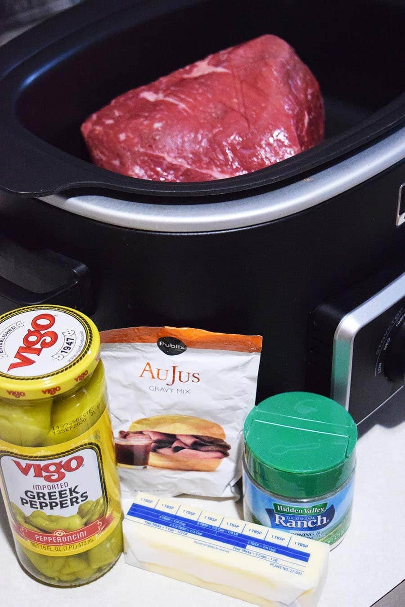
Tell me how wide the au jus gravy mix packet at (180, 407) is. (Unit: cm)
Approx. 9.3 centimeters
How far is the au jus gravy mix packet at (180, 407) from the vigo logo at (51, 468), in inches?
Approx. 4.5 inches
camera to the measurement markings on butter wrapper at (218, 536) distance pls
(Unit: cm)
Approx. 69.3 centimeters
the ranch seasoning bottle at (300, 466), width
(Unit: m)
Approx. 0.069 meters
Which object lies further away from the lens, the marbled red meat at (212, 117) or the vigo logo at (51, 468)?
The marbled red meat
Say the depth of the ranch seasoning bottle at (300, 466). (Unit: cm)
Approx. 67.0 centimeters
